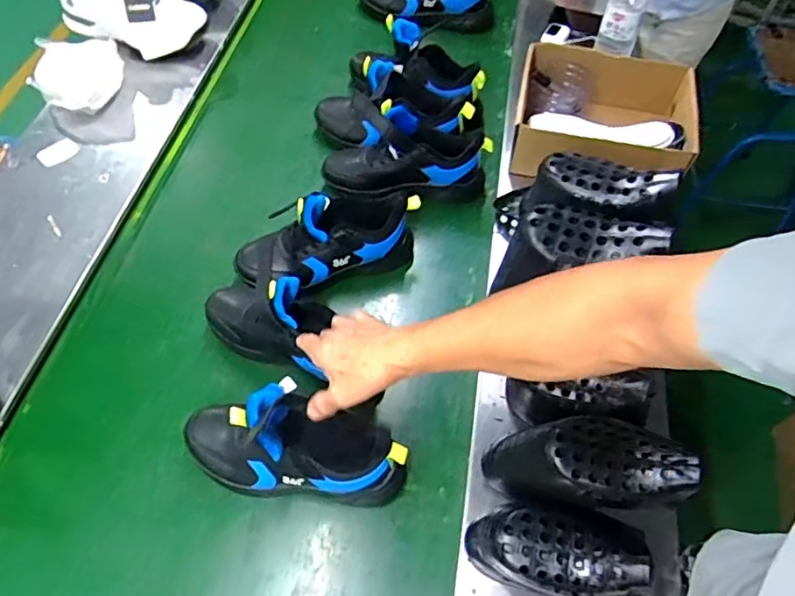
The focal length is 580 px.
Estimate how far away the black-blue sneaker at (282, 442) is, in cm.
65.0
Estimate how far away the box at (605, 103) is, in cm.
92.0
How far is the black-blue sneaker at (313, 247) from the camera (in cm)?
82.2
